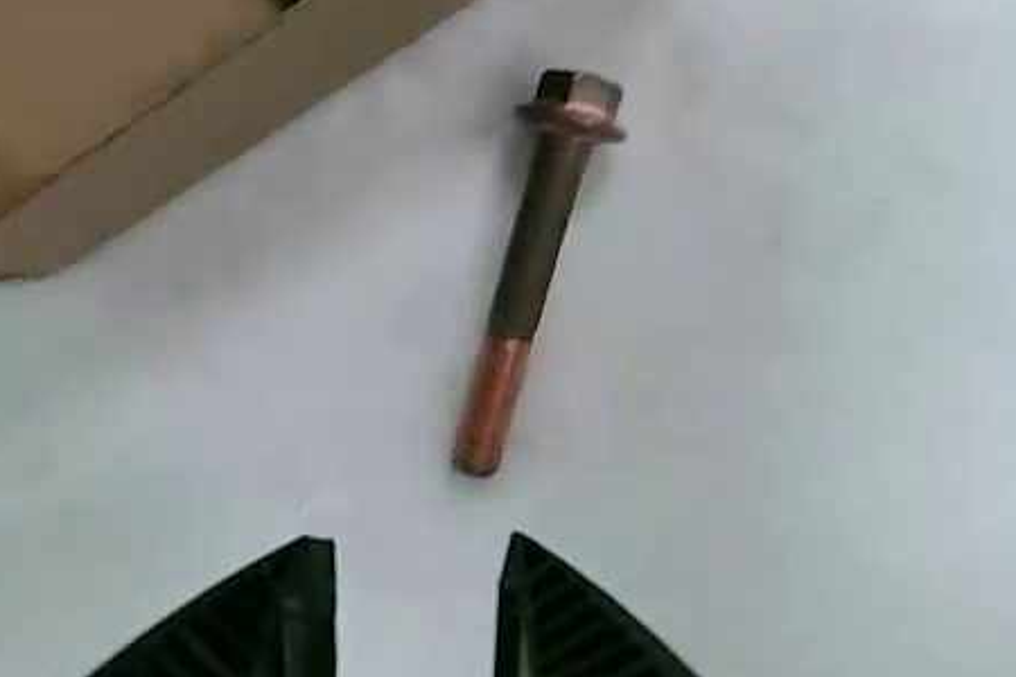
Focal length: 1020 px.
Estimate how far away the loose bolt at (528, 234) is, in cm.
18.8
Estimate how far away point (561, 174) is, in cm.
18.3
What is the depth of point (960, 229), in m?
0.188
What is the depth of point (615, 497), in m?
0.202
